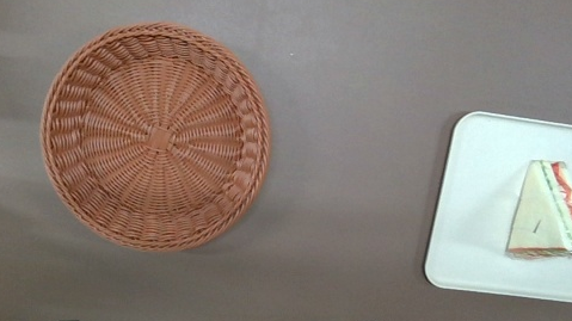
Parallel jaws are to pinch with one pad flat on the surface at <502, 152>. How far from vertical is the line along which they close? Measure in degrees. 0 degrees
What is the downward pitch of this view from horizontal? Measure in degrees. 80 degrees
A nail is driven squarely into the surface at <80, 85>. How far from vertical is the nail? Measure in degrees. 54 degrees
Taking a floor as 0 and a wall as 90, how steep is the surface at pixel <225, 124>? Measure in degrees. 4 degrees
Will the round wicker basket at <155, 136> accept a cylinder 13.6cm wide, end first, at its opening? yes
